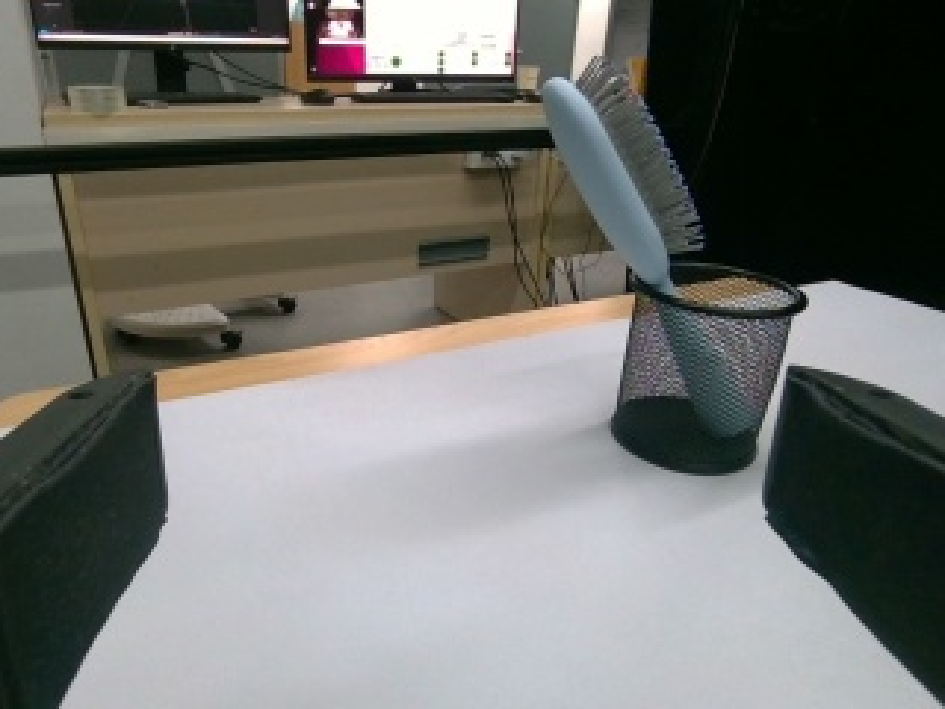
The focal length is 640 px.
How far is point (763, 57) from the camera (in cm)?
139.7
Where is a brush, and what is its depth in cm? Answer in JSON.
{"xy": [606, 137], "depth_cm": 29.6}
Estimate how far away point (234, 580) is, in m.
0.280
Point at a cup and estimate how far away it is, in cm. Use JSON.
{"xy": [707, 332], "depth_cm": 32.5}
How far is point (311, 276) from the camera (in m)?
1.566
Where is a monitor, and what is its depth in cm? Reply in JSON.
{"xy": [400, 42], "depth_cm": 172.8}
